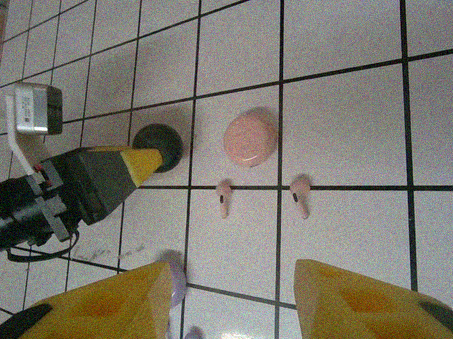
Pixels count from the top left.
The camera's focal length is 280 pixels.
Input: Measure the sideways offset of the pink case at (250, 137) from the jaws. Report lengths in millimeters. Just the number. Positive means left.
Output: -19
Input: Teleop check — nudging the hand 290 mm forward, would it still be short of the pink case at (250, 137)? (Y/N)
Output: N
